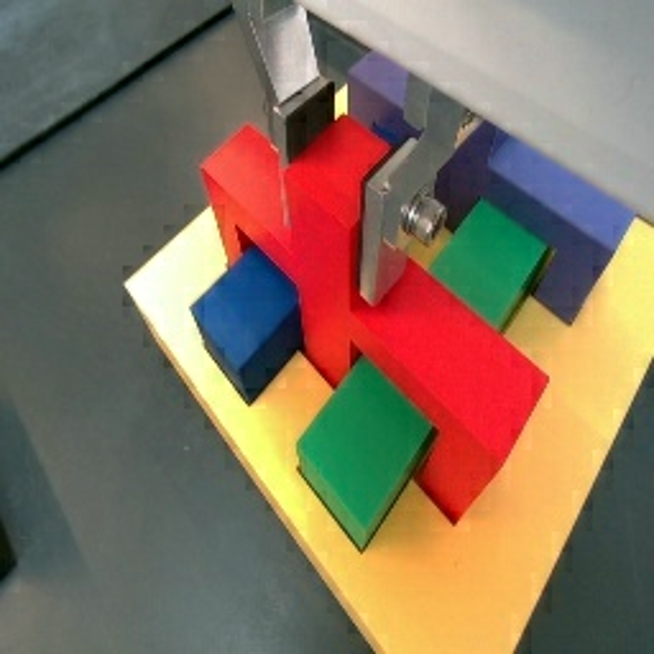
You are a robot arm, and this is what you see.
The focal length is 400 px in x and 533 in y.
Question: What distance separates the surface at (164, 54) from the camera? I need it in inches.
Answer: 16.7 inches

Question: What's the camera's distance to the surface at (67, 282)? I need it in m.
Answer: 0.302 metres

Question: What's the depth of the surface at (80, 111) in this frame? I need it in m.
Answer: 0.390 metres

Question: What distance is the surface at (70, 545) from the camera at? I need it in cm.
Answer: 22.4 centimetres

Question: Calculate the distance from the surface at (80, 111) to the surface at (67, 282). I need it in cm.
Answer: 16.6 centimetres

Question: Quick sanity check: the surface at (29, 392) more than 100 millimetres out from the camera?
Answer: Yes

